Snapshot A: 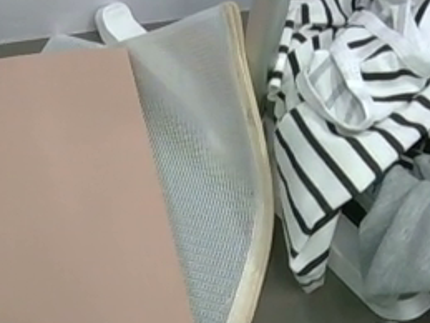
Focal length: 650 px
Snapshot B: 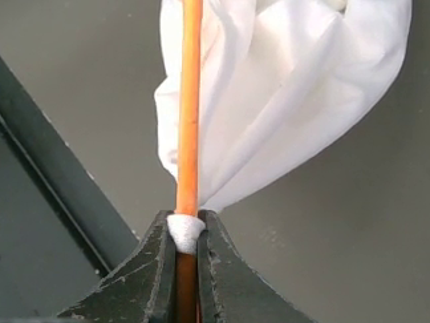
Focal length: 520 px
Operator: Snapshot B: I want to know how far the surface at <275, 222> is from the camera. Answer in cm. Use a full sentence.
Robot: The camera sees the surface at <275, 222> at a depth of 36.4 centimetres.
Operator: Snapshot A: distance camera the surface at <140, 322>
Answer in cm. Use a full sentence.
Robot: Judging by eye, the surface at <140, 322> is 39.4 centimetres from the camera.
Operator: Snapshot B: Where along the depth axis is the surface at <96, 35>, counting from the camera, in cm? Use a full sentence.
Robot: The image puts the surface at <96, 35> at a depth of 42.9 centimetres.
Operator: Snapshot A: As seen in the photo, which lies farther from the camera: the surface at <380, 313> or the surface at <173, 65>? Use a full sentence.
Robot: Checking the surface at <380, 313> against the surface at <173, 65>, the farther from the camera turns out to be the surface at <173, 65>.
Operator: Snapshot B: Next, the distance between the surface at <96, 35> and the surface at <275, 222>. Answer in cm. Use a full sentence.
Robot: The actual distance between the surface at <96, 35> and the surface at <275, 222> is close to 21.4 centimetres.
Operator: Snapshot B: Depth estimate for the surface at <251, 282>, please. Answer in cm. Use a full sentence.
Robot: The camera sees the surface at <251, 282> at a depth of 9.4 centimetres.
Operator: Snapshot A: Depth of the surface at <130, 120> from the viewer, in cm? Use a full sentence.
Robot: The surface at <130, 120> is at a depth of 50.7 centimetres.
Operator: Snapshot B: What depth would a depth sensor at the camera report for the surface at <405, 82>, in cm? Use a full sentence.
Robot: The surface at <405, 82> is at a depth of 35.3 centimetres.
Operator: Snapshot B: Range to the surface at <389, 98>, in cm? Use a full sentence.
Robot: Along the camera's viewing axis, the surface at <389, 98> is 35.4 centimetres out.
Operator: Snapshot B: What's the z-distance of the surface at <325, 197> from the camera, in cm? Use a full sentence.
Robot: The range from the camera to the surface at <325, 197> is 35.6 centimetres.
